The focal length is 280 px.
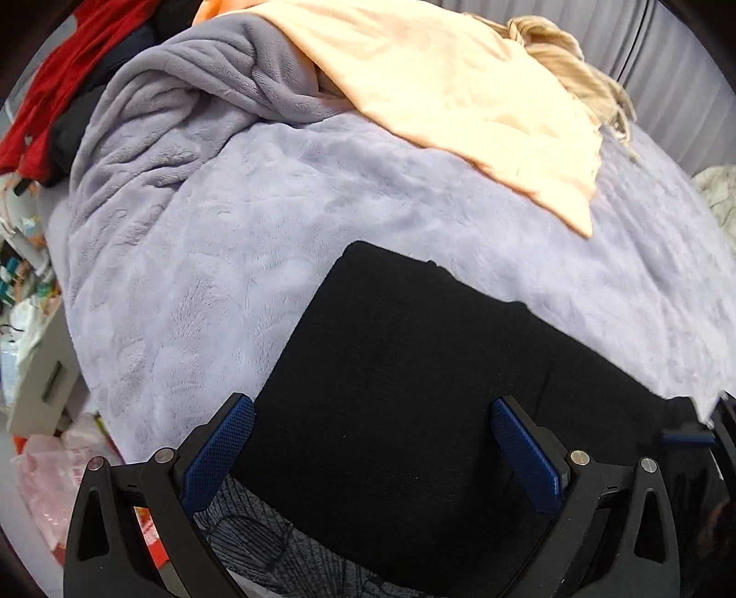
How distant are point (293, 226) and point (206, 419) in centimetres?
12.4

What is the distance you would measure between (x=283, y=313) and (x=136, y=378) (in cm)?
9.6

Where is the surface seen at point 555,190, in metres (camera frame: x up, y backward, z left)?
(0.123, -0.220, -0.184)

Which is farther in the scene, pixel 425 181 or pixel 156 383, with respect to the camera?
pixel 425 181

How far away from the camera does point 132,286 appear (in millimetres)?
136

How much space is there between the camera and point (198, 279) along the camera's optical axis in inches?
5.76

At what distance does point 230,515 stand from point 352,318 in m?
0.105

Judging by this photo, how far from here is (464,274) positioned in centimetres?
16.8

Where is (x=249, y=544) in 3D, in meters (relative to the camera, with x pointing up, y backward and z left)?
(-0.096, -0.082, 0.050)

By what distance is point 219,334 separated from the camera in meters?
0.135

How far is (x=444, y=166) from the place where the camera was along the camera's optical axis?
0.698 feet

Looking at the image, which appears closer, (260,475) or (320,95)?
(260,475)

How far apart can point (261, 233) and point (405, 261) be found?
0.092m

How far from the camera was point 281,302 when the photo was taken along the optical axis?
0.146m

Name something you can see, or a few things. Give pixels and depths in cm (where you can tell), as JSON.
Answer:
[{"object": "lavender fleece blanket", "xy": [207, 258], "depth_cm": 15.4}, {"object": "grey patterned sheet", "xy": [258, 543]}, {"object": "peach cloth", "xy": [451, 101], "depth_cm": 25.5}]

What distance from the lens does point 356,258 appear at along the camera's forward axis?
0.465ft

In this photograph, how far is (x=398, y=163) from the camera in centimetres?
20.4
